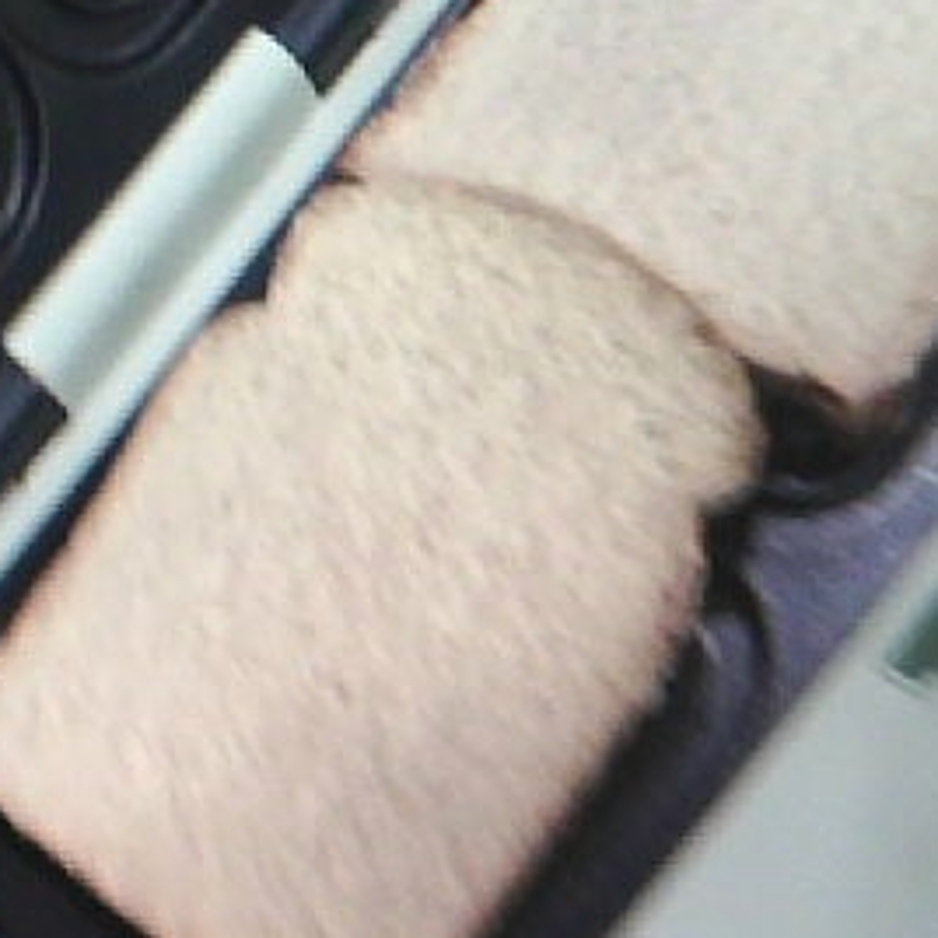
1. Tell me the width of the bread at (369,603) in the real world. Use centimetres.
roughly 11.5 centimetres
